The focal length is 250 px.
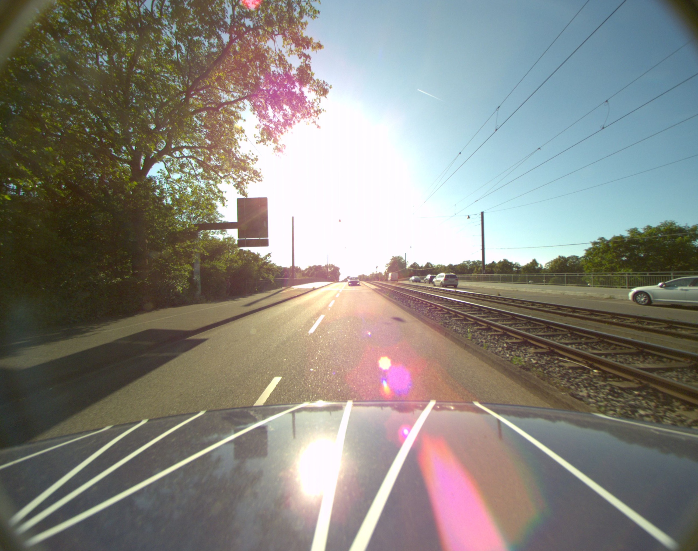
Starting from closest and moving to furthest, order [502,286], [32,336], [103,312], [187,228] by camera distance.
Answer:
[32,336] → [103,312] → [187,228] → [502,286]

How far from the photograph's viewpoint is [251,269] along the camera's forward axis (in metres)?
21.9

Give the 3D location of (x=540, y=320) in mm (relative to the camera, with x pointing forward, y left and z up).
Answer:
(7349, -5703, -1275)

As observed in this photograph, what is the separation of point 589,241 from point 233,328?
33957 mm

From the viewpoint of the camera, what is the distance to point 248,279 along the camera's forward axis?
69.5 feet

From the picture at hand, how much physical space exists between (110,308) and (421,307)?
12198 millimetres

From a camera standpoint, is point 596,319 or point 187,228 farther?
point 187,228

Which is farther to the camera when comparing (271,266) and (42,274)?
(271,266)

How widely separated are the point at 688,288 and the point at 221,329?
18726 millimetres

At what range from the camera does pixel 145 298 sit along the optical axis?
10.4 meters

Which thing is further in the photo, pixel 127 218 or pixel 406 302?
pixel 406 302

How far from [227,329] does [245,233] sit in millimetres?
8356

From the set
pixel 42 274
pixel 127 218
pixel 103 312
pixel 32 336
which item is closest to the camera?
pixel 32 336

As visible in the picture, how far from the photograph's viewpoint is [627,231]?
23.8 metres

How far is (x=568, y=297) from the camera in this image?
16672 mm

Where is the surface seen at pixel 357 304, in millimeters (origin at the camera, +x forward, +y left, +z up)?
(13651, -405, -1489)

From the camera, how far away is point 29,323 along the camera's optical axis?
266 inches

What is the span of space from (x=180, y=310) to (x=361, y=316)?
27.6ft

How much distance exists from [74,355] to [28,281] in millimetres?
6084

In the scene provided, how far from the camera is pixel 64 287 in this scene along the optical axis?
24.8ft

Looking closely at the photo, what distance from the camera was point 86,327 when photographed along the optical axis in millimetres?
7826

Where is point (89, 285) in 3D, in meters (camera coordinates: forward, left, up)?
(8.38, 8.91, -0.24)

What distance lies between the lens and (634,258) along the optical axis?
2194cm
